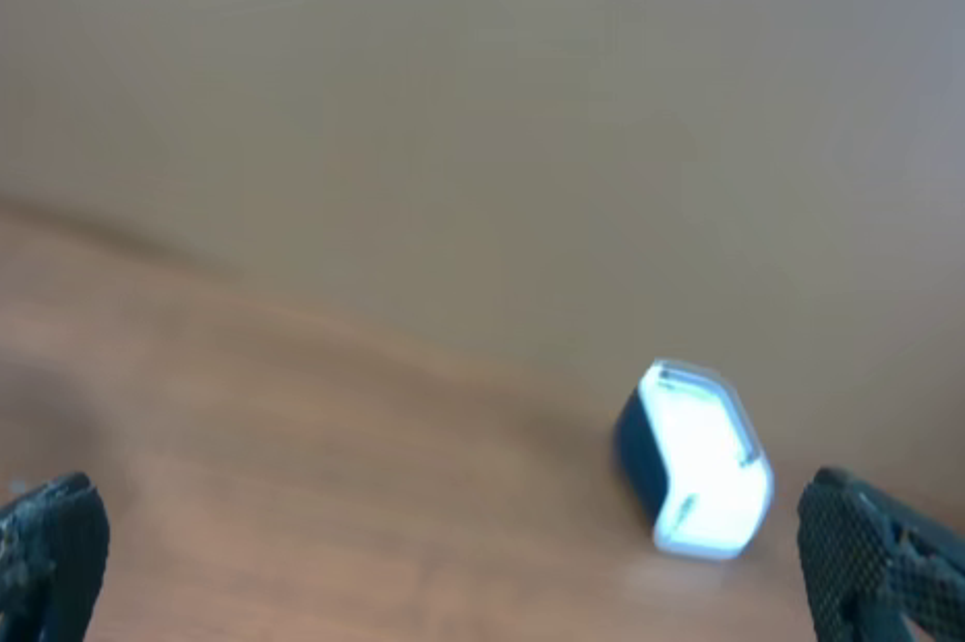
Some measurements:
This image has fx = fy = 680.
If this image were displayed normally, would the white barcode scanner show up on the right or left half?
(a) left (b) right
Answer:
b
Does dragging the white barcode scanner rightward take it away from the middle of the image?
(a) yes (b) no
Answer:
a
